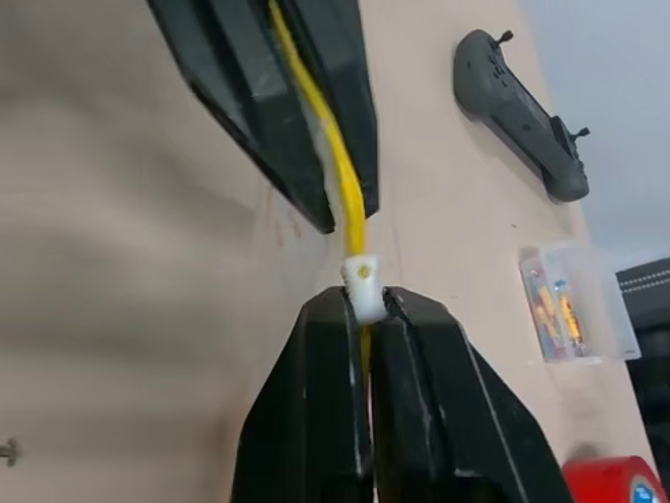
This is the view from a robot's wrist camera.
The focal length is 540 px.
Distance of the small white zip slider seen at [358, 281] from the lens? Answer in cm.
8.8cm.

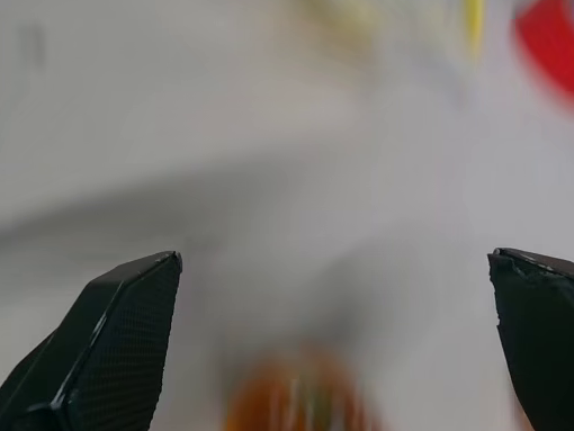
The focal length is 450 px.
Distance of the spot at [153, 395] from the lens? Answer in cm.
8.3cm.

